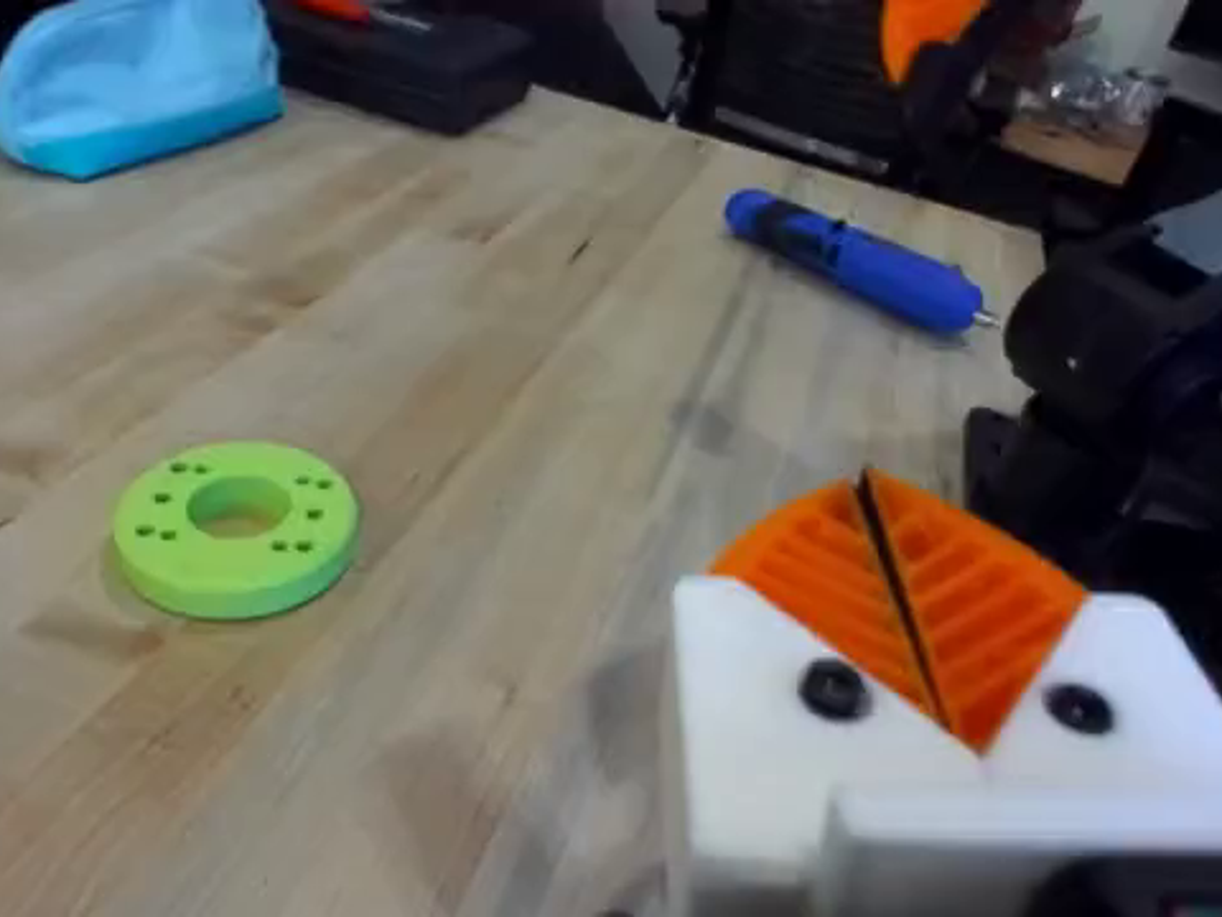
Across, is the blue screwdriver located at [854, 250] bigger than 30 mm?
yes
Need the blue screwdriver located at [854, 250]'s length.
about 209 mm
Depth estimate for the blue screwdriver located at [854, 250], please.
about 657 mm
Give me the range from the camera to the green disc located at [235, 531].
about 375 mm
